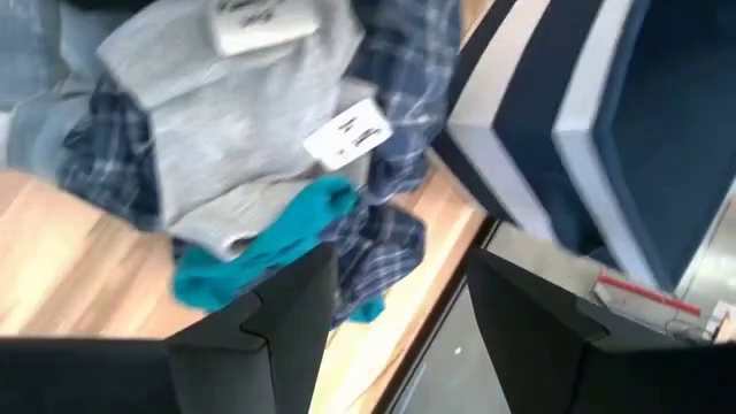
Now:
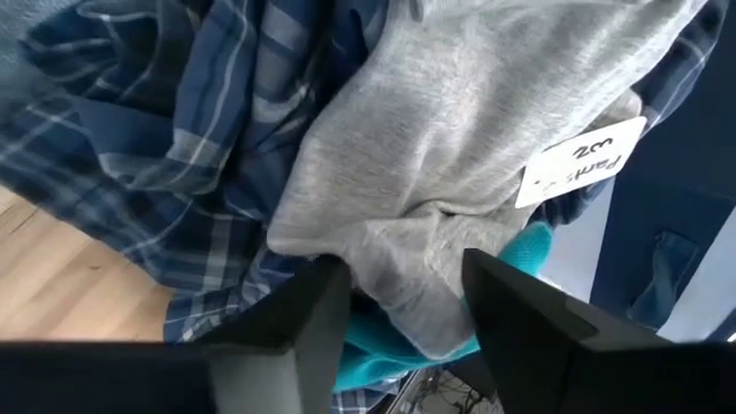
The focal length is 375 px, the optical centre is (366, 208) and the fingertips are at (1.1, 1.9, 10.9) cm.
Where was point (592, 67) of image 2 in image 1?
[281, 93]
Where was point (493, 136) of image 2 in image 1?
[258, 135]
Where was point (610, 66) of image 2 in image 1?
[291, 89]
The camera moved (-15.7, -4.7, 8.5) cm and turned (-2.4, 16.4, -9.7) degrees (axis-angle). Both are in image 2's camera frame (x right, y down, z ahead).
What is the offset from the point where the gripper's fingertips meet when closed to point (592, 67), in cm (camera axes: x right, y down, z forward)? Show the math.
Same point in image 1: (281, 93)
Lens distortion: small
With the camera's turn undone = (281, 93) rotated by (2.4, -16.4, 9.7) degrees = (181, 38)
Disparity in x = 181 − 592 = -411 px
Pixels from centre = 181 − 366 = -185 px
Depth = (focal length × move right − pixels from centre × move ahead) ÷ disparity = (375 × (-15.7) − (-185) × 8.5) ÷ (-411) = (-5887.5 − (-1572.5)) ÷ (-411) = -4315 ÷ (-411) = 10.5 cm
Right of the camera = (x − centre x) × depth ÷ focal length = (592 − 366) × 10.5 ÷ 375 = 6.3 cm
Down from the camera = (y − centre y) × depth ÷ focal length = (67 − 208) × 10.5 ÷ 375 = -3.9 cm
From the fingertips = (right, down, depth) − fingertips = (6.3, -3.9, 10.5) − (1.1, 1.9, 10.9) = (5.2, -5.8, -0.4) cm
Would closing now pinch that exact spot? no
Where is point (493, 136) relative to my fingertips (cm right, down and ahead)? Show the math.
Same point in image 1: (258, 135)
Lens distortion: small
With the camera's turn undone = (258, 135) rotated by (2.4, -16.4, 9.7) degrees = (144, 78)
Disparity in x = 144 − 493 = -349 px
Pixels from centre = 144 − 366 = -222 px
Depth = (focal length × move right − pixels from centre × move ahead) ÷ disparity = (375 × (-15.7) − (-222) × 8.5) ÷ (-349) = (-5887.5 − (-1887)) ÷ (-349) = -4000.5 ÷ (-349) = 11.5 cm
Right of the camera = (x − centre x) × depth ÷ focal length = (493 − 366) × 11.5 ÷ 375 = 3.9 cm
Down from the camera = (y − centre y) × depth ÷ focal length = (136 − 208) × 11.5 ÷ 375 = -2.2 cm
From the fingertips = (right, down, depth) − fingertips = (3.9, -2.2, 11.5) − (1.1, 1.9, 10.9) = (2.8, -4.1, 0.6) cm
Would closing now pinch that exact spot? no
